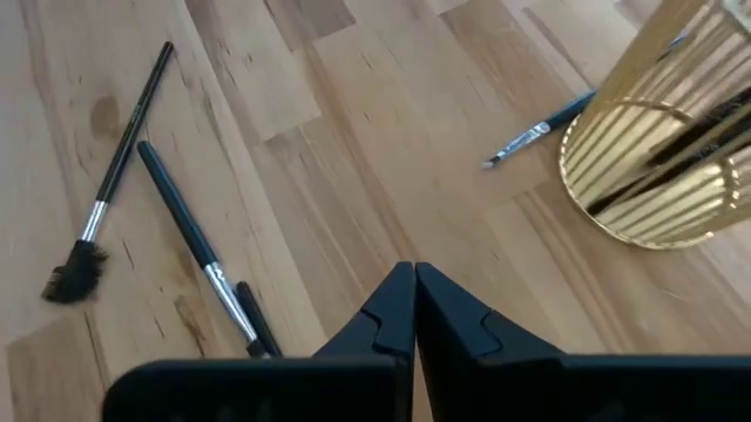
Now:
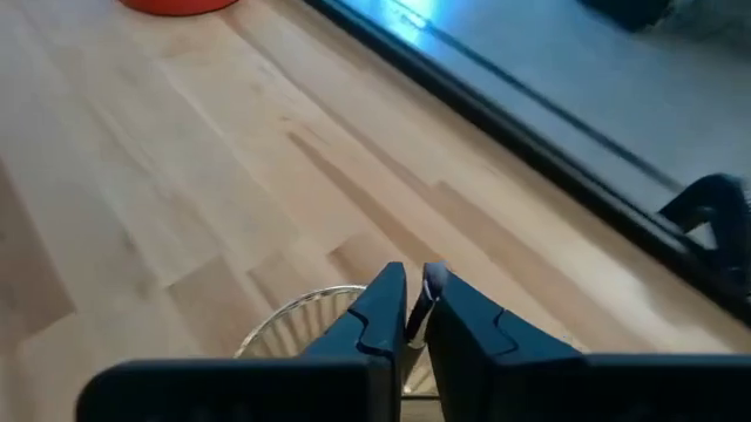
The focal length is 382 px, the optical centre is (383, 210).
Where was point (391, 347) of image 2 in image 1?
on the gripper
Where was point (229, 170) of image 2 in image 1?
out of view
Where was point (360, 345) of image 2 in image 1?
on the gripper
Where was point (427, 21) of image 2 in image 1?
out of view
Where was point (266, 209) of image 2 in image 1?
out of view
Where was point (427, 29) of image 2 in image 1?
out of view
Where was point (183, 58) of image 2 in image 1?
out of view
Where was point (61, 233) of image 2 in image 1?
out of view
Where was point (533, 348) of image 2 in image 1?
on the gripper
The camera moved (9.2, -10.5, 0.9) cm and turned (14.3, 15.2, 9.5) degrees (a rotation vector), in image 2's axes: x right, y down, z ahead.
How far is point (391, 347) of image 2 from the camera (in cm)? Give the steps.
Match in image 1: it moves with the camera, so can't triangulate
Depth by eye ≈ 6.1 cm
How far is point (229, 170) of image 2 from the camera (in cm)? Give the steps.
Match in image 1: out of view, so can't triangulate
Depth by eye ≈ 29.4 cm
